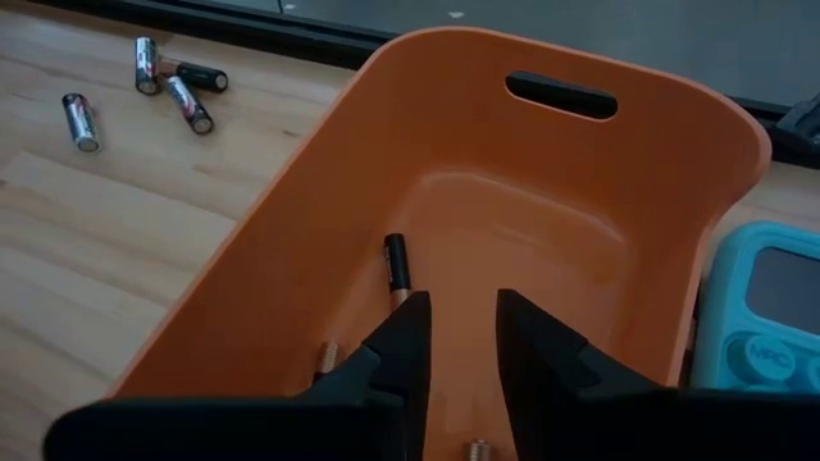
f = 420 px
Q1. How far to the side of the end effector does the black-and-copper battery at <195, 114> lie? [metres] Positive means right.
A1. -0.147

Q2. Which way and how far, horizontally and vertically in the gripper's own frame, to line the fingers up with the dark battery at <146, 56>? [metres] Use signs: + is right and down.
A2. -0.199, -0.069

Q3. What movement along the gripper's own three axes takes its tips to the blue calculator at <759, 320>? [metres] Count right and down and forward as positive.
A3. +0.125, +0.034, +0.043

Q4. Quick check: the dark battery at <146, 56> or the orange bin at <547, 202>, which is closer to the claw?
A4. orange bin

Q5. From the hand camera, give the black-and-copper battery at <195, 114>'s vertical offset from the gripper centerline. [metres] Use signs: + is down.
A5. -0.033

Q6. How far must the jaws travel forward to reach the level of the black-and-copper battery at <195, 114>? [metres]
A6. 0.173

